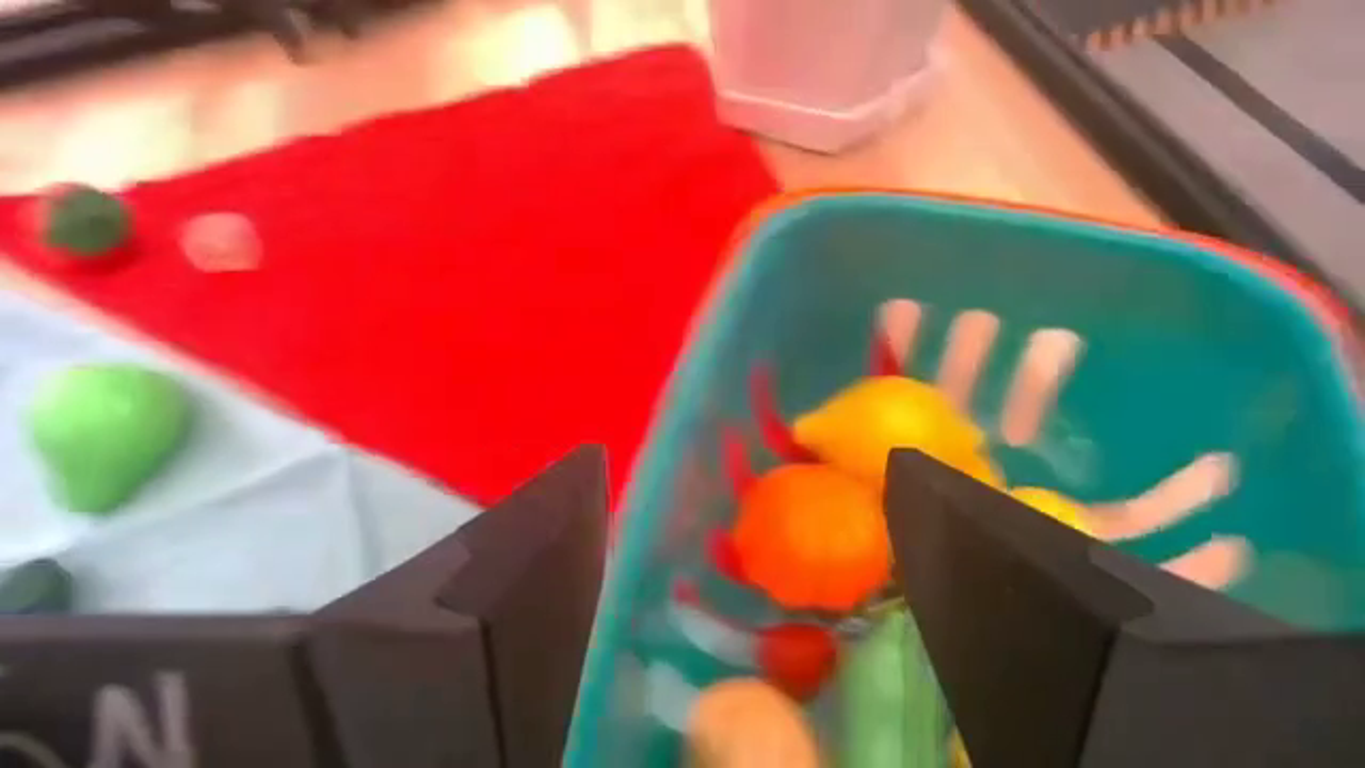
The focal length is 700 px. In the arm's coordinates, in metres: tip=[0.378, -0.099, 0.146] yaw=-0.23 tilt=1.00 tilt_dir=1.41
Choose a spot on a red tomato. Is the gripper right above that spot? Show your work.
Red tomato: at (798, 649)
Going straight down, the gripper lands at: (755, 686)
Gap right in the picture ≈ 0.015 m
Gap up in the picture ≈ 0.016 m
Picture right, in the arm's axes = (cos(yaw), sin(yaw)) = (cos(-0.23), sin(-0.23)) = (0.974, -0.228)
Picture up, in the arm's axes = (-sin(yaw), cos(yaw)) = (0.228, 0.974)
Move = gap right · picture right + gap up · picture up = 0.015 · (0.974, -0.228) + 0.016 · (0.228, 0.974) = (0.018, 0.012) m
New position = tip + move = (0.378, -0.099) + (0.018, 0.012) = (0.396, -0.087) m
Distance to move = √(0.018² + 0.012²) = 0.022 m
Lined up (within 0.02 m)? 0.022 ≥ 0.02, so no
